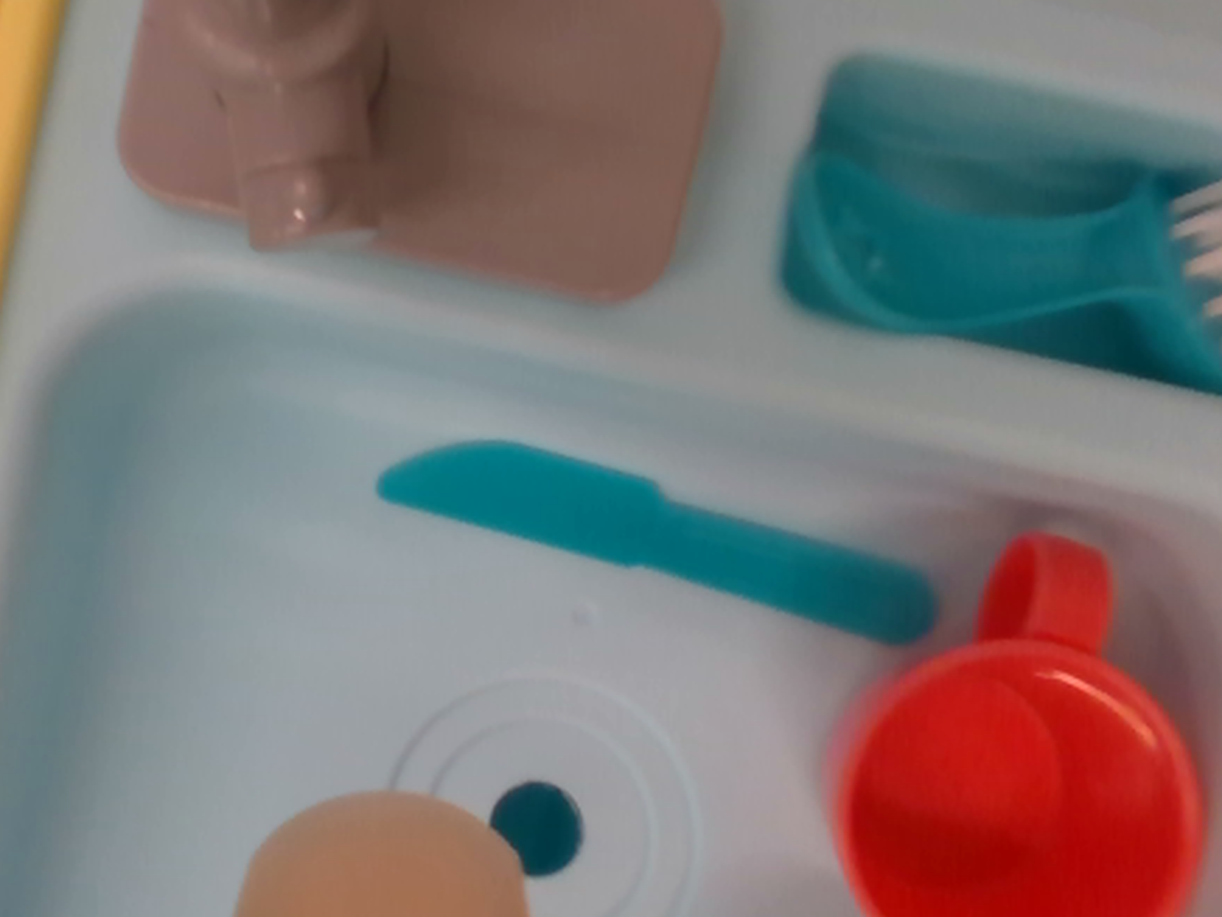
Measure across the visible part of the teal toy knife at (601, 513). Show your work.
Actual size ≈ 10.2 cm
Endpoints: (409, 459), (934, 609)
Size in pixels = √((934 − 409)² + (609 − 459)²) = 546 px
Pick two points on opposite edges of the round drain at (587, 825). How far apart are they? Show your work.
Actual size ≈ 5.6 cm
Endpoints: (468, 694), (670, 916)
Size in pixels = √((670 − 468)² + (916 − 694)²) = 300 px
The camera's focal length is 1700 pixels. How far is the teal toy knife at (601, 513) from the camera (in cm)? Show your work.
Depth = focal length × actual size ÷ size in pixels = 1700 × 10.2 ÷ 546 = 31.8 cm
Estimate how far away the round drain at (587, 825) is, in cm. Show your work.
Depth = focal length × actual size ÷ size in pixels = 1700 × 5.6 ÷ 300 = 31.7 cm
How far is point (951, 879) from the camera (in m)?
0.320
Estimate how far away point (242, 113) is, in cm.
21.7
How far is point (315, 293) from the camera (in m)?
0.267
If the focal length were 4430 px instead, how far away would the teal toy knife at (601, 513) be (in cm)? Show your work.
Depth = focal length × actual size ÷ size in pixels = 4430 × 10.2 ÷ 546 = 82.8 cm
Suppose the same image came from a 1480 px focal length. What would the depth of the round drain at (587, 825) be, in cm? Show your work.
Depth = focal length × actual size ÷ size in pixels = 1480 × 5.6 ÷ 300 = 27.6 cm
